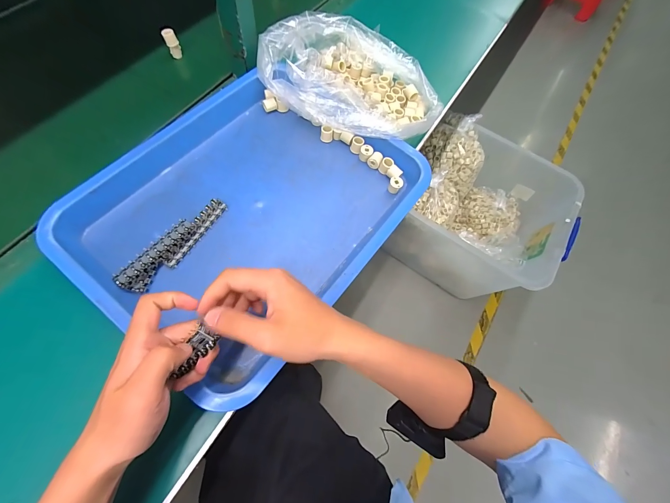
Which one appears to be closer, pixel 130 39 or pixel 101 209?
pixel 101 209

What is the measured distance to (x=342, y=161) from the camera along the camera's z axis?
46.0cm

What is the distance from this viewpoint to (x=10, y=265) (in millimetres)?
354

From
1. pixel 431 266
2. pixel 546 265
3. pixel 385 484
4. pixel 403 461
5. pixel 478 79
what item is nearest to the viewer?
pixel 385 484

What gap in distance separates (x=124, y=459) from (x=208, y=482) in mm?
342

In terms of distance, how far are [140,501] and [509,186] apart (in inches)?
55.31

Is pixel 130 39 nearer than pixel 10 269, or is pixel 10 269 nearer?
pixel 10 269

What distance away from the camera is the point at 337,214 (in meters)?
0.427

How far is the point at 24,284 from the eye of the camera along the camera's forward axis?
13.67 inches

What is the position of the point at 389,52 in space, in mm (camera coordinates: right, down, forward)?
(93, -343, 489)

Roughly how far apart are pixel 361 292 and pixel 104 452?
0.961m

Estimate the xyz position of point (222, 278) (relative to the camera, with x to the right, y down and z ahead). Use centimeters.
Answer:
(-9.9, 2.3, 25.2)

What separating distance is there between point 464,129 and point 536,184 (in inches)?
14.78

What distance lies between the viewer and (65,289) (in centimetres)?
36.0

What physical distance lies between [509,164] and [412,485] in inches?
49.04

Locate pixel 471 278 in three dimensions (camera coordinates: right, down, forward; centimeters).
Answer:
(52.1, 10.4, 108.7)

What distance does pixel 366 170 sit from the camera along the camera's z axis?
45.8 cm

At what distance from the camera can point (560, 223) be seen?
0.925 metres

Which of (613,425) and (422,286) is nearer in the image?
(422,286)

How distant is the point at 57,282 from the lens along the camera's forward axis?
359 mm

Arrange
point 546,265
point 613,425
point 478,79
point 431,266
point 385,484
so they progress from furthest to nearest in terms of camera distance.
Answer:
1. point 613,425
2. point 478,79
3. point 431,266
4. point 546,265
5. point 385,484

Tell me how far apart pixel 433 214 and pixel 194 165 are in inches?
28.69

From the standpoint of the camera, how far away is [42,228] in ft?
1.110
